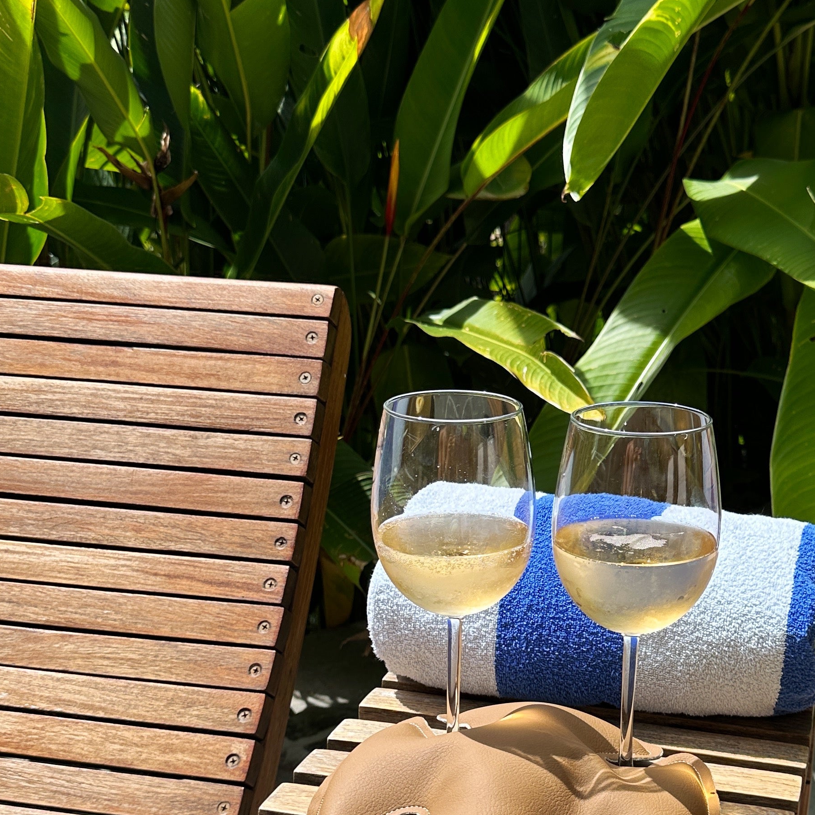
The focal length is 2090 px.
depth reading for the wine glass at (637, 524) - 4 ft
